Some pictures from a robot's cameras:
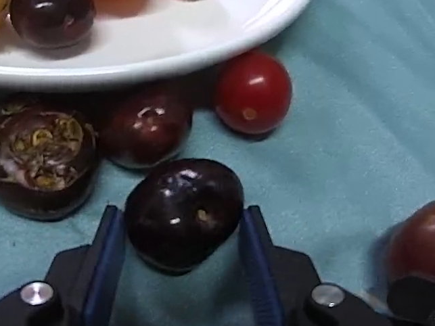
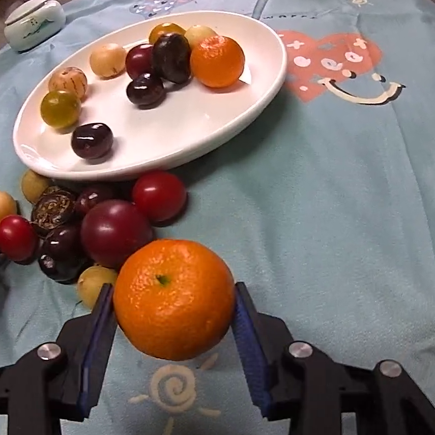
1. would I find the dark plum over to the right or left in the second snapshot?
left
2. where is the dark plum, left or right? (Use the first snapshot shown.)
left
